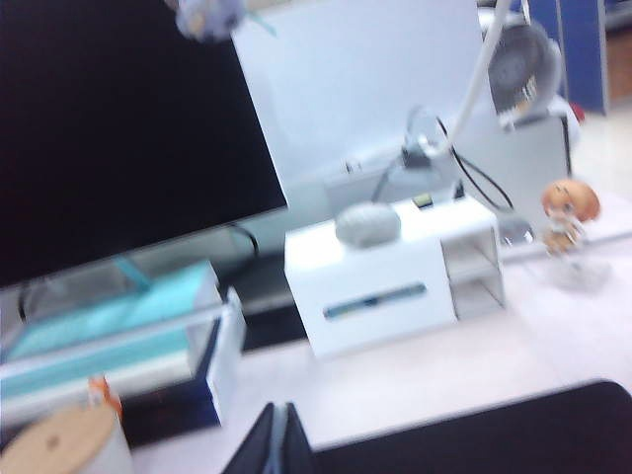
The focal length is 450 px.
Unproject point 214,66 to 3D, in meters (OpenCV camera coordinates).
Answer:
(-0.106, -0.168, 0.448)

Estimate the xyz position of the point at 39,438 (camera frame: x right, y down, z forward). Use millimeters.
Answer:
(-255, 184, 407)

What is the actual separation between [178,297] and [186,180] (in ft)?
0.543

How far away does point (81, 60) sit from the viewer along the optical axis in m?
0.439

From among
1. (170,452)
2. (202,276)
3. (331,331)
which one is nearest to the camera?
(170,452)

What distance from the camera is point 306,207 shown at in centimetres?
69.4

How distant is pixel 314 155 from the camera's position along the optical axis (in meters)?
0.795

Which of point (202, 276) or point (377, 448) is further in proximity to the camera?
point (202, 276)

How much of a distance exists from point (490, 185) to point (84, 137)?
0.529 meters

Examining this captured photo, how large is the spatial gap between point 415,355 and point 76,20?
485mm

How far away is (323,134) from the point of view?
2.564ft

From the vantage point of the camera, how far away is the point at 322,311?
20.58 inches

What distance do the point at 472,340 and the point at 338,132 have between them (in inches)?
16.93

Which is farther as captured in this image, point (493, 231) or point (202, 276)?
point (202, 276)

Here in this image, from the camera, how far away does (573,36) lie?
321.7cm

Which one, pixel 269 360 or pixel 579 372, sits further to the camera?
pixel 269 360

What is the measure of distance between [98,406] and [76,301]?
0.277 metres

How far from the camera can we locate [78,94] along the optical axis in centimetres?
45.0

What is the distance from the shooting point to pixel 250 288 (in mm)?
723

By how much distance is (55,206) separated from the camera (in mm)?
491

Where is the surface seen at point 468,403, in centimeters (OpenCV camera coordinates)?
(13.8, 15.8, 42.3)

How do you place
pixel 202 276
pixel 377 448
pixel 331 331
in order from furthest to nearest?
pixel 202 276 → pixel 331 331 → pixel 377 448

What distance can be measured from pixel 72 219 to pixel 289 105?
1.308 feet
